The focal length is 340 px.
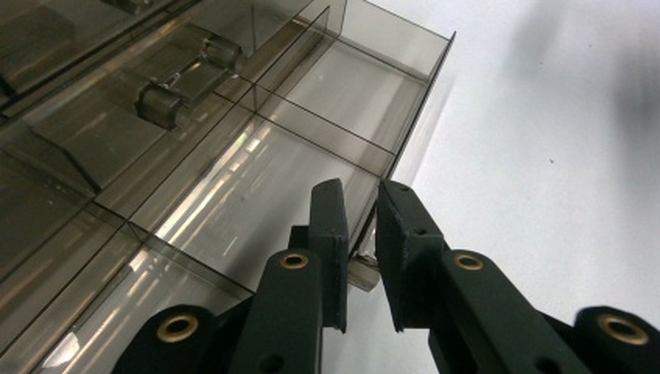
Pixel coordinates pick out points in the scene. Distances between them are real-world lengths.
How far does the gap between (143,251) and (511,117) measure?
190 millimetres

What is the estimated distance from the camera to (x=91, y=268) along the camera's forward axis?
11.3 centimetres

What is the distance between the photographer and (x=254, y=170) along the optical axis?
0.145 m

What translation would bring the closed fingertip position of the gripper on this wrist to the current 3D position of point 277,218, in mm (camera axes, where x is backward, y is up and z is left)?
(-22, -5, 30)

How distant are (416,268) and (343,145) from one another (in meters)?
0.099

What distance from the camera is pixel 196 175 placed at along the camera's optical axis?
0.457ft

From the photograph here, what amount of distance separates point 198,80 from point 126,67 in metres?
0.019

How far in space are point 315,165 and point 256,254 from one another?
0.155 feet

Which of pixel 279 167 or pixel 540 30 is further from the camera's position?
pixel 540 30

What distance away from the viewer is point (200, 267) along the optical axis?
0.121m

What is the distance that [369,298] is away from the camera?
12.3 cm

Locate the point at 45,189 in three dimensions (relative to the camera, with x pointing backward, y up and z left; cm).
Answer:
(-7.3, 0.0, 6.2)

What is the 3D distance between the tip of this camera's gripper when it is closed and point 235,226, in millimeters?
50

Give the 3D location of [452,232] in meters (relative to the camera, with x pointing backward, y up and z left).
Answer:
(-0.144, -0.019, -0.052)

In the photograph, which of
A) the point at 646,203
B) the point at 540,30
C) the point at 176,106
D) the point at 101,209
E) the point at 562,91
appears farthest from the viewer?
the point at 540,30

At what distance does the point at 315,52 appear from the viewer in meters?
0.188

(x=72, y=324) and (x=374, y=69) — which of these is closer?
(x=72, y=324)

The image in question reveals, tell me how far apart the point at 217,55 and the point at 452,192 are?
11.3 cm

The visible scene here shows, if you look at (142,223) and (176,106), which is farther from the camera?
(142,223)

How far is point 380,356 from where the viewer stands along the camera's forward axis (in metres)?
0.115

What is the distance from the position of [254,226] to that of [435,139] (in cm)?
9.8

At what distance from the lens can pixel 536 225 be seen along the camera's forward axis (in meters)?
0.152

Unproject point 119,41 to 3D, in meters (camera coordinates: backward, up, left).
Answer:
(-0.073, 0.032, 0.046)

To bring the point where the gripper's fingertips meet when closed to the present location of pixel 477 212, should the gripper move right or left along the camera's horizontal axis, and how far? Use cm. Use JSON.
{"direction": "right", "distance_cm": 5.6}

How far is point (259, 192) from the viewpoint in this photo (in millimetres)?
140

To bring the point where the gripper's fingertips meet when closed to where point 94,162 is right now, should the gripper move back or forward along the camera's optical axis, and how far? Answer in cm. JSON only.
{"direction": "back", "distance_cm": 3.2}

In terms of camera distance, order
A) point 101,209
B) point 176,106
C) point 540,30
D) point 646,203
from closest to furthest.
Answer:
point 176,106 < point 101,209 < point 646,203 < point 540,30
